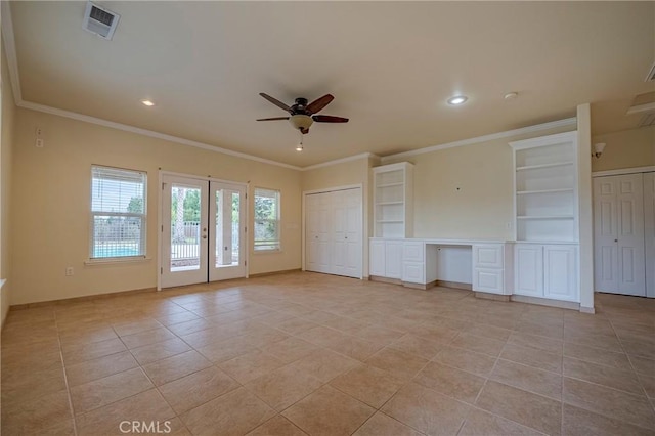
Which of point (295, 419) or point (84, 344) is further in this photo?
point (84, 344)

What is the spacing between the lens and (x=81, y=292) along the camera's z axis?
426cm

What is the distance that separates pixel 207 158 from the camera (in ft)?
19.0

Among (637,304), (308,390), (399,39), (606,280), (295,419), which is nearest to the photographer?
(295,419)

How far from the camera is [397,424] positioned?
1.63 meters

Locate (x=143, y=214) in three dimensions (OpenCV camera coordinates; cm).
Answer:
(-325, -6, 489)

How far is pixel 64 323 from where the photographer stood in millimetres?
3270

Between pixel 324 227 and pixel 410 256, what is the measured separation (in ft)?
8.12

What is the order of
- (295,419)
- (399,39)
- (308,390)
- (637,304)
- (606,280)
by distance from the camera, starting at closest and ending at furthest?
(295,419)
(308,390)
(399,39)
(637,304)
(606,280)

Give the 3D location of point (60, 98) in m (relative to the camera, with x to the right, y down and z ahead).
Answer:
(-3.61, -1.61, 3.74)

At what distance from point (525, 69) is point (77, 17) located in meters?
4.24

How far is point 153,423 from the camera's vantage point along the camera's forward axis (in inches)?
63.9

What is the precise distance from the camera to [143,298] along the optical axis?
452 centimetres

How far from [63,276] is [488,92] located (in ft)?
21.3

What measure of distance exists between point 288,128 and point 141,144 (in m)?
2.65

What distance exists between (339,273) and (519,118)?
469 centimetres

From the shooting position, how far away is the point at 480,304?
4242 millimetres

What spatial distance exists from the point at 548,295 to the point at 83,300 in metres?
7.06

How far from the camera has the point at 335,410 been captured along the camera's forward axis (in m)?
1.75

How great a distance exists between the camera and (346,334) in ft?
9.85

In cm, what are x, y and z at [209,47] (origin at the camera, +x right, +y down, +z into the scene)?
(-113, -162, 263)

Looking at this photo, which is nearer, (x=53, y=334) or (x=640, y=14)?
(x=640, y=14)

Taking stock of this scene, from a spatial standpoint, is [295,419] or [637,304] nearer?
[295,419]
